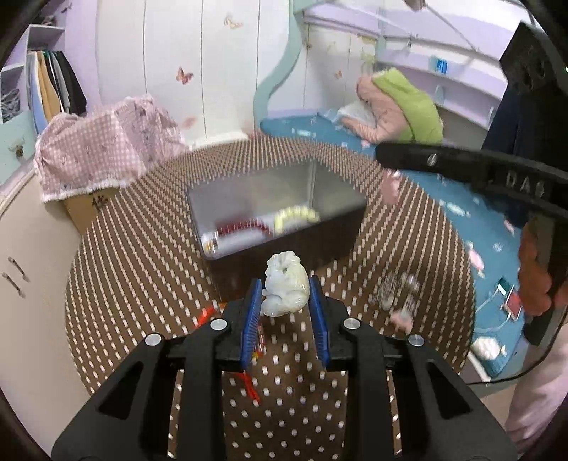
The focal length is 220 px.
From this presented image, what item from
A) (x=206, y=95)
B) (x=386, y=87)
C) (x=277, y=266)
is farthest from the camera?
(x=206, y=95)

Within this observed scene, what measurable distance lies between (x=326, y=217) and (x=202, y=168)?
0.952ft

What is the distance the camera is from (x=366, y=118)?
1.25 meters

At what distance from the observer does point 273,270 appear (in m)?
0.13

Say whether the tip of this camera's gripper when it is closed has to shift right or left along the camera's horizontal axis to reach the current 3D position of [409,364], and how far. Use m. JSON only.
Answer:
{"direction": "right", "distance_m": 0.042}

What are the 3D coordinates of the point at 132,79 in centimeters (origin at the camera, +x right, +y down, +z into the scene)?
(-99.5, -98.0, 90.5)

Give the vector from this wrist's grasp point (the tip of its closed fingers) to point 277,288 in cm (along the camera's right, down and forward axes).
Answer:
(-0.3, -0.1, -1.1)

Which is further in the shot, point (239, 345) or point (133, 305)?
point (133, 305)

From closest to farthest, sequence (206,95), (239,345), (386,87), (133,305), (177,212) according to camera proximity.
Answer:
(239,345) → (133,305) → (177,212) → (386,87) → (206,95)

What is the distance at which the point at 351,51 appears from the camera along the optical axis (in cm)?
132.0

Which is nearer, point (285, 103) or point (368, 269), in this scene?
point (368, 269)

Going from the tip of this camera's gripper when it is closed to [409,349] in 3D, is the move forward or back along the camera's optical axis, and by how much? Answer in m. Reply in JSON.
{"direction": "back", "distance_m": 0.072}

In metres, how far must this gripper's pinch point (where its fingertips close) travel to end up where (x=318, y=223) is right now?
0.06

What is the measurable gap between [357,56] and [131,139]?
182.2 centimetres

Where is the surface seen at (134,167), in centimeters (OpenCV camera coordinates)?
(-58.0, -23.7, 67.3)

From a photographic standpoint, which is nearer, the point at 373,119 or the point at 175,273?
the point at 175,273

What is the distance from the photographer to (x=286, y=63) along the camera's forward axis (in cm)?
126.3

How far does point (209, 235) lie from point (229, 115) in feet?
4.86

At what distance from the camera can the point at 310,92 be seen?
58.95 inches

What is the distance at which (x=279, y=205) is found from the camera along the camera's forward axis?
0.26m

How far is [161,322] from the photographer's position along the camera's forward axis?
0.514ft

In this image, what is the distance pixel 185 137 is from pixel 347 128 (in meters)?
1.18

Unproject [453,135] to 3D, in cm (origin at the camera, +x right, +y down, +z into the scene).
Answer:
(122.8, -67.4, 111.1)

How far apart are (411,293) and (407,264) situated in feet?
0.13

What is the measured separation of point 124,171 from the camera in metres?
0.67

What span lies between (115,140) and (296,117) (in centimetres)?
134.5

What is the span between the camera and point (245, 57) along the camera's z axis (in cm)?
115.0
